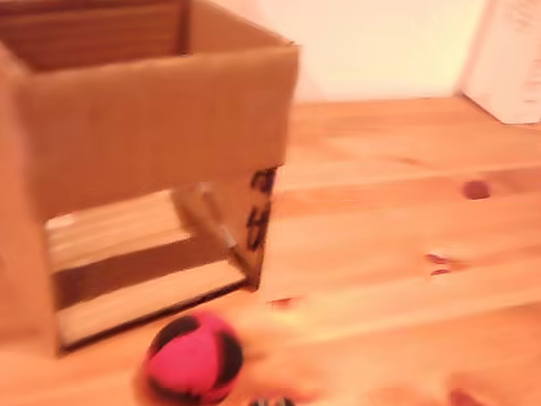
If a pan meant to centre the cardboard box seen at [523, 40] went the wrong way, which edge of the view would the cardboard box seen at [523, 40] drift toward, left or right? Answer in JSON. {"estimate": "right"}
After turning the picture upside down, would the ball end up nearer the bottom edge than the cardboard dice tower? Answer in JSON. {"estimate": "no"}
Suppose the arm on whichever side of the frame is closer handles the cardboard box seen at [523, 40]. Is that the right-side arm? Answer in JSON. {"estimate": "yes"}
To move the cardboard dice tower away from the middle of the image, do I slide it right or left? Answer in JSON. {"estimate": "left"}
